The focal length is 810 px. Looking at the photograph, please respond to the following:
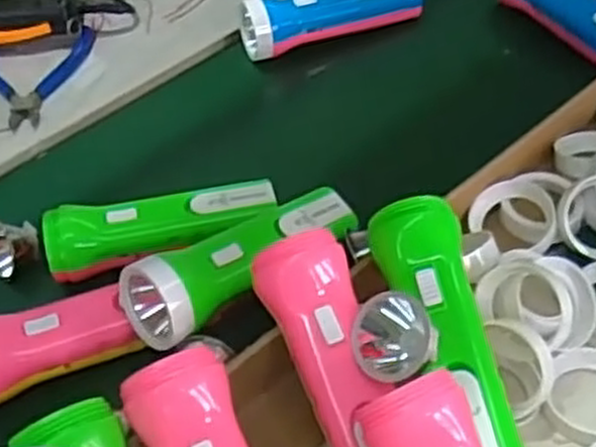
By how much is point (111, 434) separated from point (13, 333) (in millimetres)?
135

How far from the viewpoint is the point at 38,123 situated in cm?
68.8

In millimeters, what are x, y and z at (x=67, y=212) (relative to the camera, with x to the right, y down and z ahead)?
(-155, -7, 545)

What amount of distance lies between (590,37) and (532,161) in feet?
0.56

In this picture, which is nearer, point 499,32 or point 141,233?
point 141,233

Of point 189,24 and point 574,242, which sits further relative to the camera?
point 189,24

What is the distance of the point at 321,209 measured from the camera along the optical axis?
54.2 centimetres

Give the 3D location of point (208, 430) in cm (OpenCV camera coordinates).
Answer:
(-4.2, 9.8, 38.6)

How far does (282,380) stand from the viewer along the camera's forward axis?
47.6 cm

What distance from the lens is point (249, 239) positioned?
508mm

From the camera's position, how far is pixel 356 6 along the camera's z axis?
72.4 cm

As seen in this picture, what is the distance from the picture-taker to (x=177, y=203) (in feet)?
1.83

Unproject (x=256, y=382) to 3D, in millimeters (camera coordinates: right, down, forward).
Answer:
(-24, 93, 475)

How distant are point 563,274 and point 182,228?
24.5 centimetres

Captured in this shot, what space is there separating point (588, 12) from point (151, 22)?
1.309ft

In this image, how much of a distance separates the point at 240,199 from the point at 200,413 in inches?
8.06

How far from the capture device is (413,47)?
743 millimetres

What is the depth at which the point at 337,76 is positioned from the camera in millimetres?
728

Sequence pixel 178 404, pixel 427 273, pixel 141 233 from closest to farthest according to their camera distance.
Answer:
1. pixel 178 404
2. pixel 427 273
3. pixel 141 233

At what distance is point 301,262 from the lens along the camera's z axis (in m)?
0.44

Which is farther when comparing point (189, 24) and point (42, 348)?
point (189, 24)

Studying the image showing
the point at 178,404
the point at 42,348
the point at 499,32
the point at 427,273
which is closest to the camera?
the point at 178,404

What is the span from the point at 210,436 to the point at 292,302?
0.08m
